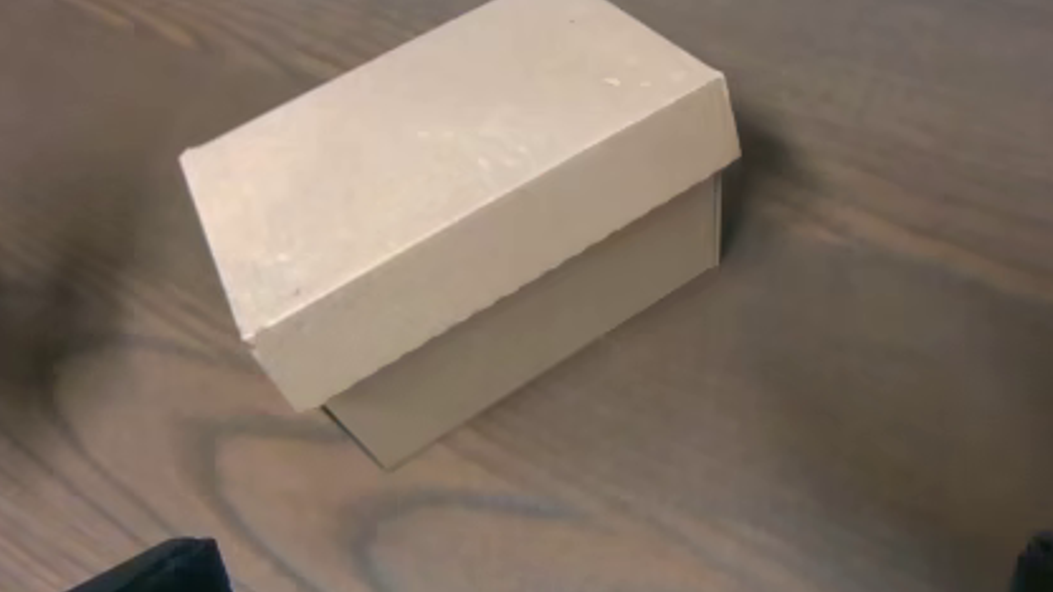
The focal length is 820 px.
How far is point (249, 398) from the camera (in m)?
0.408
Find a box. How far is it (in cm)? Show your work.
Position in the image: (464, 203)
Endpoints: (242, 331), (725, 91)
Size in the image = √((725 − 242)² + (331 − 91)²) = 539 px
Real size ≈ 19.3 cm
Distance from the camera = focal length × real size ÷ size in the image = 820 × 19.3 ÷ 539 = 29.4 cm
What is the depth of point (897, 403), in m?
0.375
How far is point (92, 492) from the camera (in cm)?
39.0
